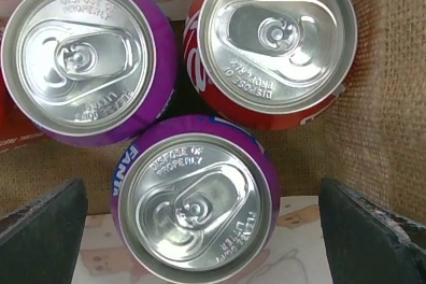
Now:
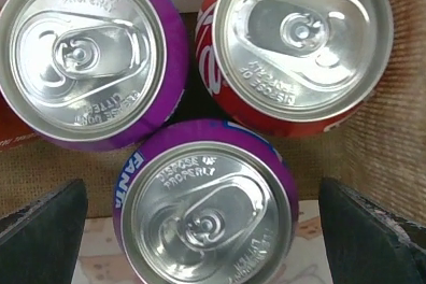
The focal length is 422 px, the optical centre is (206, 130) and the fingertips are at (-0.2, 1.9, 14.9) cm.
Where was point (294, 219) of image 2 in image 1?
[274, 205]
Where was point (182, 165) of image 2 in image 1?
[173, 155]
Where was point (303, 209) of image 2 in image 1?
[291, 202]
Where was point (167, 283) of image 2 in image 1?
[160, 263]
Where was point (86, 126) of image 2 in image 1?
[85, 122]
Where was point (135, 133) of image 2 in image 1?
[129, 129]
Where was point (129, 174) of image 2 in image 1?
[125, 165]
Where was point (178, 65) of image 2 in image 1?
[167, 66]
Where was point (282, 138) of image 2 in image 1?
[265, 132]
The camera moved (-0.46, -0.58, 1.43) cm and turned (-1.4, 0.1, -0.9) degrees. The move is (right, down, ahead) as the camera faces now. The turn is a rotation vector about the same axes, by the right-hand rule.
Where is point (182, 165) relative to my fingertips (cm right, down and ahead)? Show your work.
Match in image 1: (173, 155)
Lens distortion: small
With the camera's turn undone = (173, 155) rotated by (1.4, -0.1, 0.9) degrees = (172, 144)
Shift in y = 144 - 165 = -21 px
Pixels from centre = 144 - 130 = 14 px
Depth = (focal length · move down - pixels from centre · move ahead) / shift = (422 · (-0.58) - 14 · 1.43) / (-21) = (-244.76 - 20.02) / (-21) = -264.78 / (-21) = 12.6 cm
Right of the camera = (x - centre x) · depth / focal length = (182 - 206) · 12.6 / 422 = -0.7 cm
Down from the camera = (y - centre y) · depth / focal length = (165 - 130) · 12.6 / 422 = 1.0 cm
Offset = (right, down, depth) - fingertips = (-0.7, 1.0, 12.6) - (-0.2, 1.9, 14.9) = (-0.5, -0.9, -2.3) cm
Between the fingers? no
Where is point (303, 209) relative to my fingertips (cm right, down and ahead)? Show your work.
Match in image 1: (291, 202)
Lens distortion: small
With the camera's turn undone = (291, 202) rotated by (1.4, -0.1, 0.9) degrees = (289, 193)
Shift in y = 193 - 209 = -16 px
Pixels from centre = 193 - 130 = 63 px
Depth = (focal length · move down - pixels from centre · move ahead) / shift = (422 · (-0.58) - 63 · 1.43) / (-16) = (-244.76 - 90.09) / (-16) = -334.85 / (-16) = 20.9 cm
Right of the camera = (x - centre x) · depth / focal length = (303 - 206) · 20.9 / 422 = 4.8 cm
Down from the camera = (y - centre y) · depth / focal length = (209 - 130) · 20.9 / 422 = 3.9 cm
Offset = (right, down, depth) - fingertips = (4.8, 3.9, 20.9) - (-0.2, 1.9, 14.9) = (5.0, 2.0, 6.0) cm
Between the fingers? no
